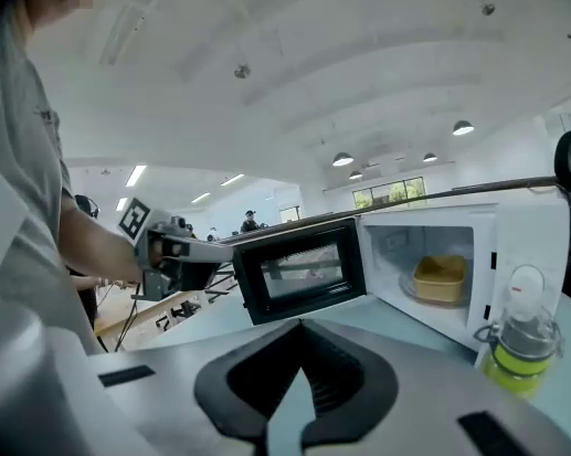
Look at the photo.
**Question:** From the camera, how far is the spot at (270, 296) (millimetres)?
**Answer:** ~442 millimetres

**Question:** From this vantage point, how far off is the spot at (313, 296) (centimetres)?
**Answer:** ~44.7 centimetres

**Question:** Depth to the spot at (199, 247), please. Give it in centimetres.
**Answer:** ~22.7 centimetres

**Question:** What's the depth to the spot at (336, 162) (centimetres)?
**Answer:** ~377.5 centimetres

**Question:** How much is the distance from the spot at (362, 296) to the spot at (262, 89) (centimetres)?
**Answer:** ~373.9 centimetres

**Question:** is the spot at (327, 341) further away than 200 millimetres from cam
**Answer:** No

